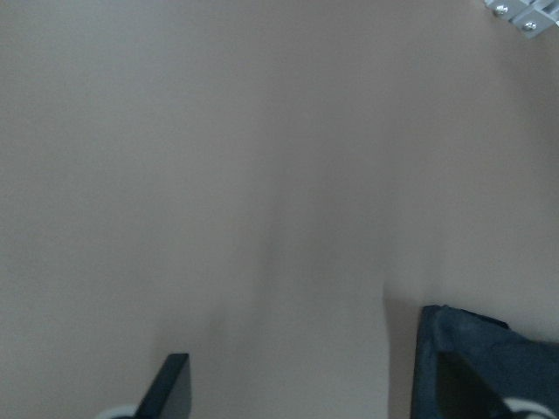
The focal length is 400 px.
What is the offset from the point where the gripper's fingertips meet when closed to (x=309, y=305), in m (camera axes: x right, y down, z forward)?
(0.003, -0.004, 0.069)

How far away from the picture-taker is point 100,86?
213 millimetres

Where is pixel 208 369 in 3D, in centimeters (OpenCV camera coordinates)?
(-3.8, 8.1, 20.4)

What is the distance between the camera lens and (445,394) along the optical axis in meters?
0.138

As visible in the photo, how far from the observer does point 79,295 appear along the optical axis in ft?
0.621

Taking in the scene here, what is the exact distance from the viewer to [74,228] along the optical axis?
0.194m

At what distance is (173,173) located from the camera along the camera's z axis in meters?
0.216

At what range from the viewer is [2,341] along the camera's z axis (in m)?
0.176

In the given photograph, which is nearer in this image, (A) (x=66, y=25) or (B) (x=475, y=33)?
(A) (x=66, y=25)

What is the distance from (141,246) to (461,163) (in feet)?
0.742

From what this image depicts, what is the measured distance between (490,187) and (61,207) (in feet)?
0.923

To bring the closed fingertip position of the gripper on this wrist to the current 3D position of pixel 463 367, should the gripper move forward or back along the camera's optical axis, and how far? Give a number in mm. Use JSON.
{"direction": "back", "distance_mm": 31}

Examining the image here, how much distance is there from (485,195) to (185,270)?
22.1cm

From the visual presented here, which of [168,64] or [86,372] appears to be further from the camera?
[168,64]

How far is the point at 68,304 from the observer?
0.614 feet

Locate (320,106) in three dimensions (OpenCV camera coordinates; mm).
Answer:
(24, -66, 258)

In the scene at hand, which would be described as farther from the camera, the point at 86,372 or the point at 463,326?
the point at 463,326

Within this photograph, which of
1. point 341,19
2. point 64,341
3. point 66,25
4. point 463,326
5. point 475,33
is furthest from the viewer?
point 475,33

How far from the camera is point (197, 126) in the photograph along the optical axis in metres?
0.227

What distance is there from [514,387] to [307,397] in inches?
5.10

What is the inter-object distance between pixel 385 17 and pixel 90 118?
0.704 feet

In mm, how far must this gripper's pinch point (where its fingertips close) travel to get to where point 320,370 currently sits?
72

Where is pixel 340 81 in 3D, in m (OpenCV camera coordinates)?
(0.038, -0.084, 0.268)

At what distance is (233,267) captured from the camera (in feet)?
0.716

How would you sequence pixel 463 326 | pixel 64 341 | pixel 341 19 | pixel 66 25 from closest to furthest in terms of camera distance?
pixel 64 341 < pixel 66 25 < pixel 463 326 < pixel 341 19

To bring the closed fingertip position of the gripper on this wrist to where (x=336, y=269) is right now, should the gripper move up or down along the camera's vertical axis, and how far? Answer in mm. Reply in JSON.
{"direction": "up", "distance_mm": 22}

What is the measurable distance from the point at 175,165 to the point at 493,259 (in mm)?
226
